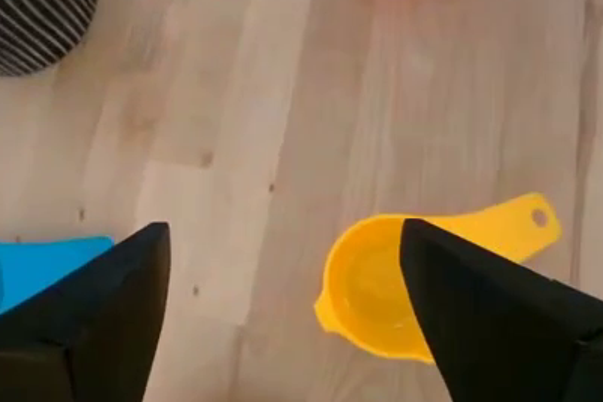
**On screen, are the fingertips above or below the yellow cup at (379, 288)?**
above

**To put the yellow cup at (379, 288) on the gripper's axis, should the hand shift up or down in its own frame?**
down

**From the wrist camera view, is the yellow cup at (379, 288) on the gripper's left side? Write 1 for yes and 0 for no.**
0

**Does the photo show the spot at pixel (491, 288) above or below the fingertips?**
below

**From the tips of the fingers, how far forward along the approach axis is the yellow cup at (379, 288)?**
5 in

